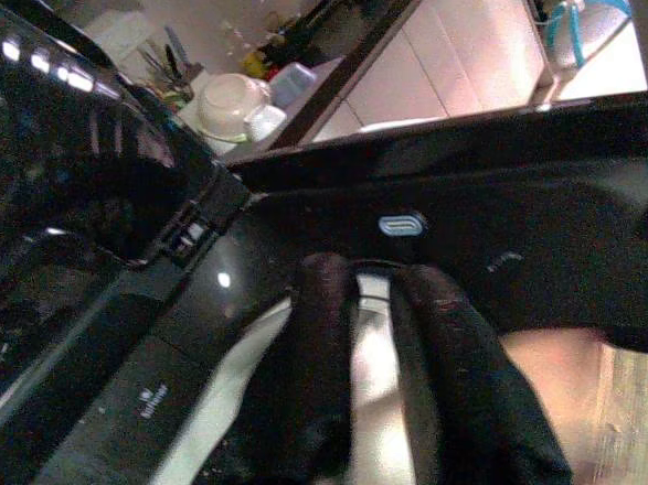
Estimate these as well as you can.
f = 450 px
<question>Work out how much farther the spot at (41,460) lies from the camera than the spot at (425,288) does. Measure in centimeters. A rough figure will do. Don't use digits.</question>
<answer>Thirty-two centimetres</answer>
